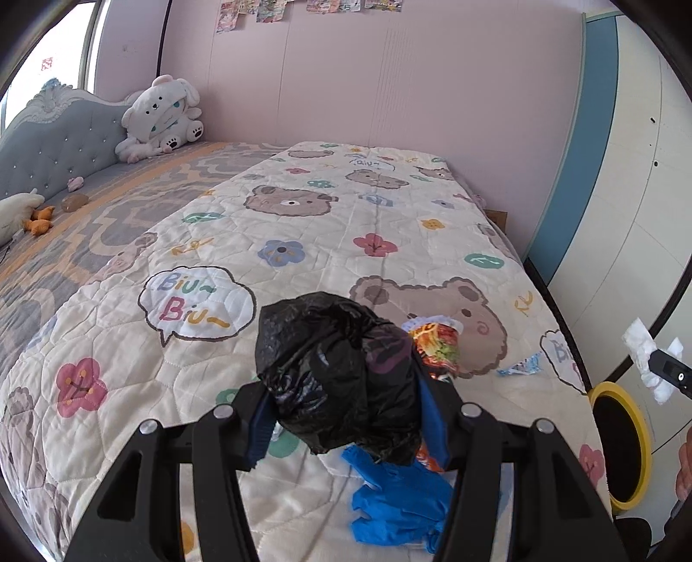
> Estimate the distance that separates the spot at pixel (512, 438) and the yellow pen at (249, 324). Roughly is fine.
no yellow pen in this image
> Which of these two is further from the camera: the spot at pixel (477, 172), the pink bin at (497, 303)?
no pink bin visible
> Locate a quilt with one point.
(303, 242)
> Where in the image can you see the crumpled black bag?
(333, 368)
